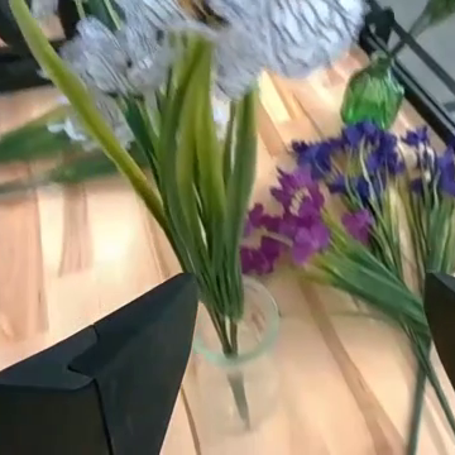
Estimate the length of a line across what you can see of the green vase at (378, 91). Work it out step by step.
Real span: about 6.3 cm
Edge pixels: (348, 84), (402, 97)
Span in pixels = sqrt((402 - 348)^2 + (97 - 84)^2) = 56 px
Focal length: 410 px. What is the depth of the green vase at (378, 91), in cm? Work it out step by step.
Depth = focal length * real span / span in pixels = 410 * 6.3 / 56 = 46.1 cm
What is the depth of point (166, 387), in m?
0.083
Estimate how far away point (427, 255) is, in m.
0.382
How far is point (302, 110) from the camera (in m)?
0.511
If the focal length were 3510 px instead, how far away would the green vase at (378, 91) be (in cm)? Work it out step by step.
Depth = focal length * real span / span in pixels = 3510 * 6.3 / 56 = 394.9 cm
